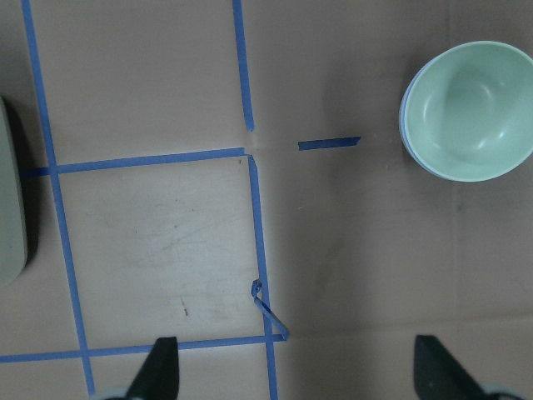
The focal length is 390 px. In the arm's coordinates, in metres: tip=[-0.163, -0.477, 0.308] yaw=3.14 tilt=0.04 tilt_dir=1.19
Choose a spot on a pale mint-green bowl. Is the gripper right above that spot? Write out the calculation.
Pale mint-green bowl: pixel (467, 108)
Where the gripper would land: (283, 211)
Offset right in the picture: about 0.210 m
Offset up in the picture: about 0.118 m
Picture right, in the arm's axes = (cos(yaw), sin(yaw)) = (cos(3.14), sin(3.14)) = (-1.000, 0.002)
Picture up, in the arm's axes = (-sin(yaw), cos(yaw)) = (-0.002, -1.000)
Move = offset right * picture right + offset up * picture up = 0.210 * (-1.000, 0.002) + 0.118 * (-0.002, -1.000) = (-0.210, -0.118) m
Target = tip + move = (-0.163, -0.477) + (-0.210, -0.118) = (-0.373, -0.595) m
Length of the move = sqrt((-0.210)^2 + (-0.118)^2) = 0.241 m
Lined up (within 0.02 m)? 0.241 >= 0.02, so no
